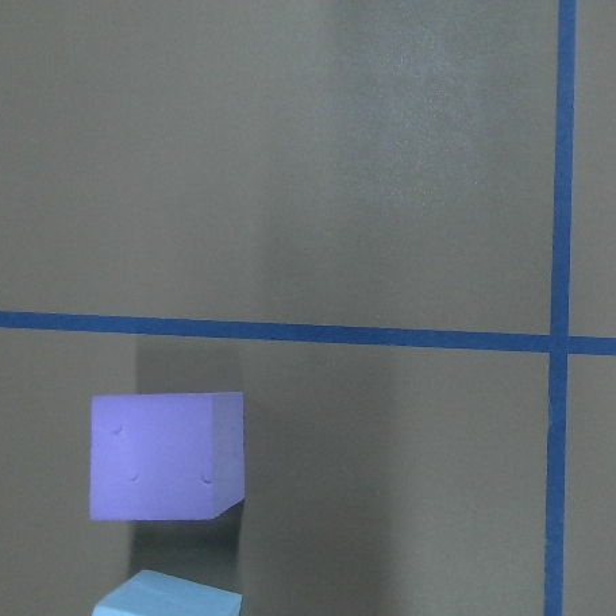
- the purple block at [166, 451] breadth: 7.8 centimeters.
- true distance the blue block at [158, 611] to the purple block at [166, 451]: 7.8 centimeters.
